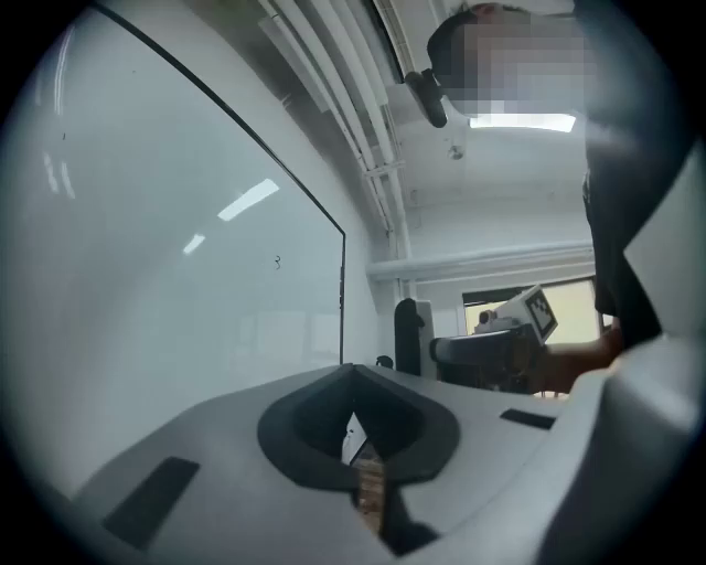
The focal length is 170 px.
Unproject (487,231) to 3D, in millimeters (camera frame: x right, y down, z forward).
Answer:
(1964, -753, 2021)

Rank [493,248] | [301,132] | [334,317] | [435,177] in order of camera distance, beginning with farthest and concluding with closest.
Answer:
[435,177]
[493,248]
[301,132]
[334,317]

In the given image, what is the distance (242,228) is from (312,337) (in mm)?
342

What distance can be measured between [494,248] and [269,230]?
2.334m

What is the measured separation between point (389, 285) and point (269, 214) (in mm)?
2127

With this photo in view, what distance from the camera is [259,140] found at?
32.2 centimetres

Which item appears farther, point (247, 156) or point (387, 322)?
point (387, 322)

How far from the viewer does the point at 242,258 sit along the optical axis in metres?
0.288

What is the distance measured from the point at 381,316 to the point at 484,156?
2720 millimetres

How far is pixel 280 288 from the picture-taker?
378mm

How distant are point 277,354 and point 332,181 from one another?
1.515 meters

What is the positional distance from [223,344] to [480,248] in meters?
2.716

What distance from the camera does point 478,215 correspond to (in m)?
2.122

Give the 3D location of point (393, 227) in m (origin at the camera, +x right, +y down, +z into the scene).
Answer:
(0.574, -0.793, 2.329)

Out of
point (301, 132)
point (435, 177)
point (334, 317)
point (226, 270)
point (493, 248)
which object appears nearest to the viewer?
point (226, 270)

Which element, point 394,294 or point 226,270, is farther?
point 394,294

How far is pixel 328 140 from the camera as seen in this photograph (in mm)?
1347

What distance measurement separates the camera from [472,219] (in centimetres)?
213.3

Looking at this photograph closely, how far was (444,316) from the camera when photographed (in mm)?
2061

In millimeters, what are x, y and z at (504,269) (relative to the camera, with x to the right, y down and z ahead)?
(2245, -184, 1982)

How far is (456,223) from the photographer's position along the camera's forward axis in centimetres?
218.6

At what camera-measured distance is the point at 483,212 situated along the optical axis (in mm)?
2111
